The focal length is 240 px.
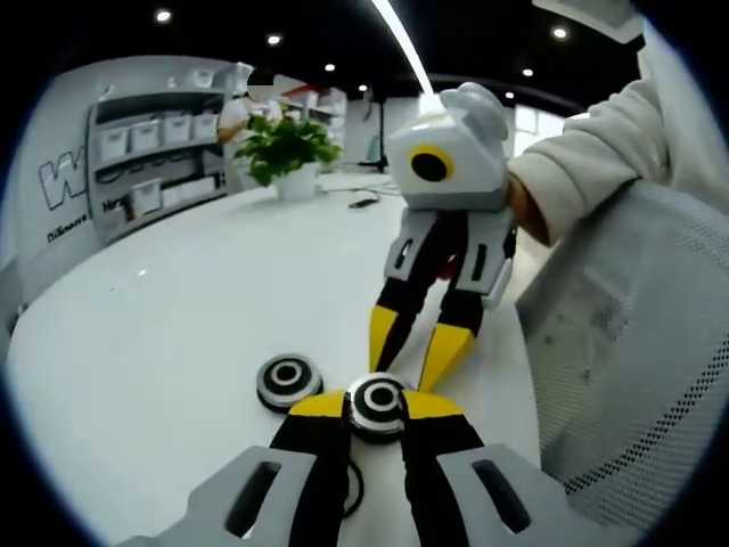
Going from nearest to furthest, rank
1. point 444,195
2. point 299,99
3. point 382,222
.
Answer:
point 444,195 → point 382,222 → point 299,99

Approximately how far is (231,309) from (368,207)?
482 mm

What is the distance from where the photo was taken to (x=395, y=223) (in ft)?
1.605

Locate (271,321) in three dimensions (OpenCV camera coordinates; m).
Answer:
(-0.093, 0.040, 0.209)

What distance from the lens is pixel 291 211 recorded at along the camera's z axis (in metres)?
0.611

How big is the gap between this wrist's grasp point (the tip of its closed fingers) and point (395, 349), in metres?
0.045

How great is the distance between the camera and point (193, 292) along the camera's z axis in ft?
0.809

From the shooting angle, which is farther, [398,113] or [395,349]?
[398,113]

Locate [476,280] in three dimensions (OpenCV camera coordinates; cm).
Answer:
(6.1, 0.1, 13.2)

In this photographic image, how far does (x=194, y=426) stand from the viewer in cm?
10.4

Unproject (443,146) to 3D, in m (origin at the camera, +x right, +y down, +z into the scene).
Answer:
(0.039, -0.073, 0.114)

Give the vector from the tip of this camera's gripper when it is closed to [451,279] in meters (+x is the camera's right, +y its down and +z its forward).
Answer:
(0.045, -0.058, 0.025)

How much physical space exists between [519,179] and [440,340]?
0.534ft

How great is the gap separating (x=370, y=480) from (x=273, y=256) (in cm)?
31.6

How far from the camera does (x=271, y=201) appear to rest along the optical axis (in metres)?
0.776

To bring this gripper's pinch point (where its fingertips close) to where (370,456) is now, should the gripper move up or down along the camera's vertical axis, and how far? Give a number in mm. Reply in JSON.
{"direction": "down", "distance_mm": 39}

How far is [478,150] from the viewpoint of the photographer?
111mm

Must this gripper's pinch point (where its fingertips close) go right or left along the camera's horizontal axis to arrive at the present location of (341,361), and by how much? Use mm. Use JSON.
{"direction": "left", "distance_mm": 26}

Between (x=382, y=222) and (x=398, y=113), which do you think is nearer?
(x=382, y=222)

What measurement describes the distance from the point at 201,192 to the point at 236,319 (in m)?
2.548

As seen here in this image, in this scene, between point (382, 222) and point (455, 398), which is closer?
point (455, 398)

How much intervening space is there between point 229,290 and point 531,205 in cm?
33.6

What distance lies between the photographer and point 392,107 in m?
4.411

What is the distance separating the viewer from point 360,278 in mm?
284

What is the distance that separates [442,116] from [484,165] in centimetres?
3.7

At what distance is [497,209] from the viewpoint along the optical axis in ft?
0.452

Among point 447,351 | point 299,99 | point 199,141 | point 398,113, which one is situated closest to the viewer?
point 447,351
